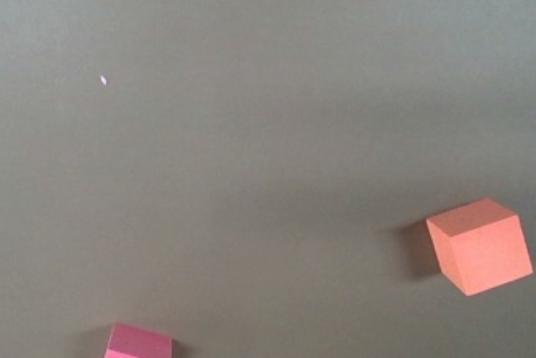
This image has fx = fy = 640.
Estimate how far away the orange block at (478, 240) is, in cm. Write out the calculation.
Physical size: about 7.9 cm
Opposite edges: (467, 205), (493, 287)
Apparent size = sqrt((493 - 467)^2 + (287 - 205)^2) = 86 px
Distance = focal length * physical size / apparent size = 640 * 7.9 / 86 = 58.8 cm
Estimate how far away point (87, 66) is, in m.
0.585
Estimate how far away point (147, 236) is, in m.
0.615
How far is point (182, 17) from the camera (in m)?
0.578
